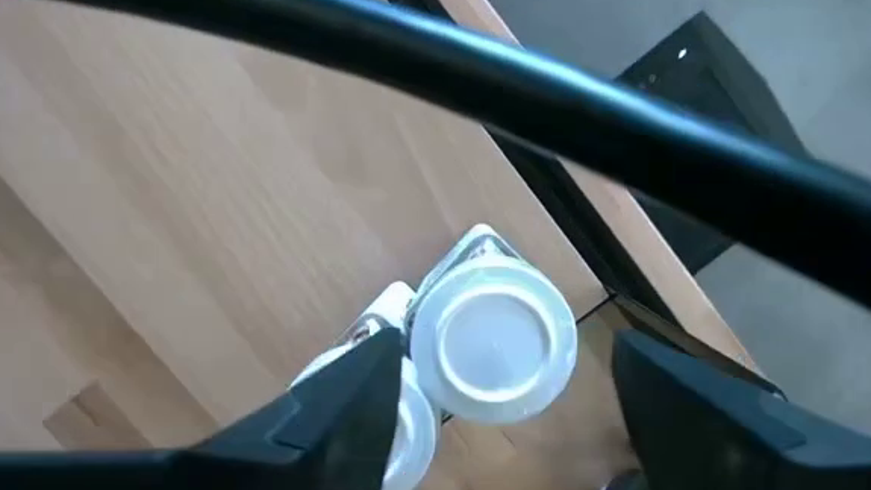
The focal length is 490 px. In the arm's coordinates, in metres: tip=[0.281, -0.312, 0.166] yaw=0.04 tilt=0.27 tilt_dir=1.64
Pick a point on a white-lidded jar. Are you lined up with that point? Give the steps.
White-lidded jar: pixel (490, 314)
Going straight down, the gripper lands at: (499, 324)
Error right in the picture ≈ -0.003 m
Error up in the picture ≈ 0.002 m
Picture right, in the arm's axes = (cos(yaw), sin(yaw)) = (cos(0.04), sin(0.04)) = (0.999, 0.040)
Picture up, in the arm's axes = (-sin(yaw), cos(yaw)) = (-0.040, 0.999)
Move = error right × picture right + error up × picture up = -0.003 × (0.999, 0.040) + 0.002 × (-0.040, 0.999) = (-0.003, 0.002) m
New position = tip + move = (0.281, -0.312) + (-0.003, 0.002) = (0.278, -0.310) m
Distance to move = √((-0.003)² + 0.002²) = 0.004 m
Lined up (within 0.02 m)? 0.004 < 0.02, so yes
